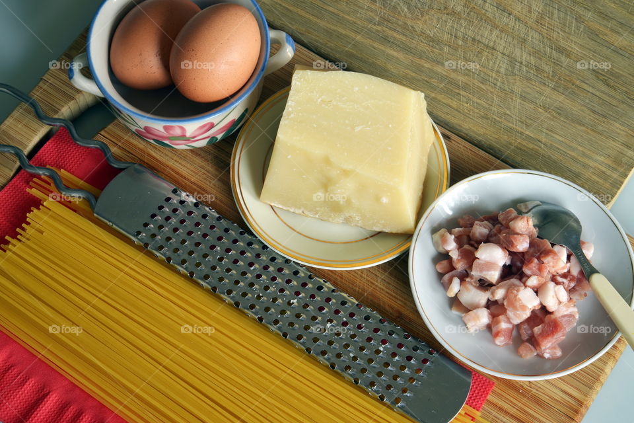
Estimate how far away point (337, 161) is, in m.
0.56
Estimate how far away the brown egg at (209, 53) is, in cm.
53.9
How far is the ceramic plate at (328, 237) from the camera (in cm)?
58.2
